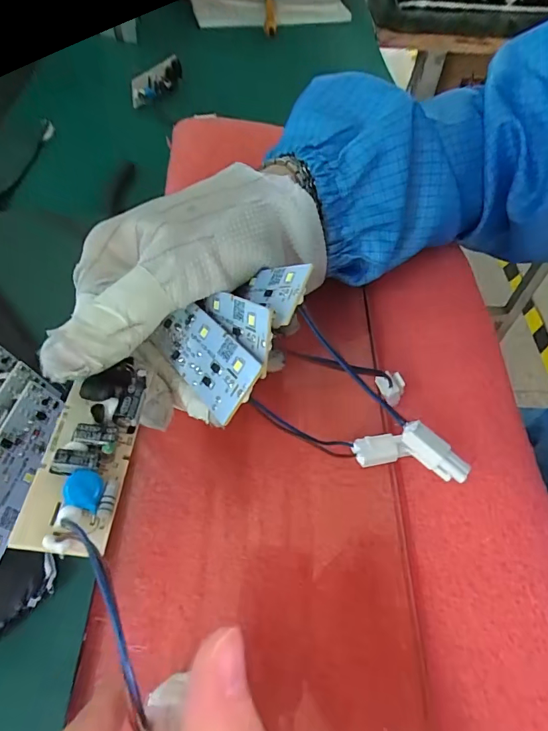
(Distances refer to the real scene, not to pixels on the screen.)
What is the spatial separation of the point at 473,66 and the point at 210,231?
0.732 meters

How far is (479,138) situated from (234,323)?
0.194m

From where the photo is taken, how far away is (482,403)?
215 millimetres

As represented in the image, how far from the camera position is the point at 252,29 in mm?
532

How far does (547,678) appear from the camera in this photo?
15.1 cm

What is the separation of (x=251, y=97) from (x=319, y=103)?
49.5 cm

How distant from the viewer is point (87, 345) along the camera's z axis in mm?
139

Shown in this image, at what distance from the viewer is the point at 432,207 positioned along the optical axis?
234 mm

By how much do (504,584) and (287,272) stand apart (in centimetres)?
14.5

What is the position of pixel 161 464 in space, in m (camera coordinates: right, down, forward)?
(-0.049, 0.043, 0.193)

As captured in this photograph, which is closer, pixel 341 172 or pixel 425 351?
pixel 341 172

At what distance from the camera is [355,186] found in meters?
0.204

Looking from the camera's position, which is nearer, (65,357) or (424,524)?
(65,357)

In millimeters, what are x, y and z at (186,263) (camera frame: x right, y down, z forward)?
(-31, -36, 155)

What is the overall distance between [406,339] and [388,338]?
0.010m

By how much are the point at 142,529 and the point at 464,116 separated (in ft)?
0.900

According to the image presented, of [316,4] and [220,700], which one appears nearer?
[220,700]

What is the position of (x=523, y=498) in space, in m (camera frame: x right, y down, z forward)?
(0.108, 0.057, 0.189)

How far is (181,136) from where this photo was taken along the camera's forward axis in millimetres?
311

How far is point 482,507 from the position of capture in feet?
0.606

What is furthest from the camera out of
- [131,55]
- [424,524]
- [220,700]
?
[131,55]

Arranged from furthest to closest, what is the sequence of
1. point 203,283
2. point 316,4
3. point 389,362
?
1. point 316,4
2. point 389,362
3. point 203,283

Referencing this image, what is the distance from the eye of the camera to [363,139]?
0.200 m
